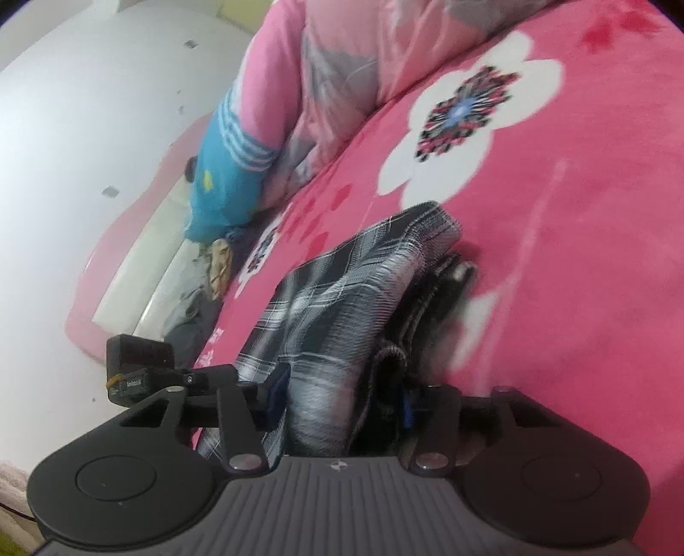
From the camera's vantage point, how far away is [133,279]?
1.11 meters

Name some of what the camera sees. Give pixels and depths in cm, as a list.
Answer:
- blue garment (227, 171): 69.9 cm

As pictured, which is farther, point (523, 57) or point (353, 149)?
point (353, 149)

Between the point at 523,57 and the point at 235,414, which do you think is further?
the point at 523,57

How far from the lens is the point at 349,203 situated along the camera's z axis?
390mm

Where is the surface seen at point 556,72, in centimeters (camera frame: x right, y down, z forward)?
(16.2, -16.4, 15.3)

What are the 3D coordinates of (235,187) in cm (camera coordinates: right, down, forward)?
(-25.4, -25.6, 72.6)

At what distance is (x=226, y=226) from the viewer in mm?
850

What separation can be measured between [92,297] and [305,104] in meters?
1.13

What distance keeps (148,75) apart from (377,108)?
5.601 feet

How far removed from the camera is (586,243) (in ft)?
0.30

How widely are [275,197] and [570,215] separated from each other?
0.76 m

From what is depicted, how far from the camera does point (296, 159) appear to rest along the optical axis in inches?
25.89

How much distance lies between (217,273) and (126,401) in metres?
0.66

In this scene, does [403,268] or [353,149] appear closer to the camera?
[403,268]

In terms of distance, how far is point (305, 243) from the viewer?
0.45 m

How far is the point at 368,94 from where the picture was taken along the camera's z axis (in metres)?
0.47

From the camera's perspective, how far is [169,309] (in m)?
1.14
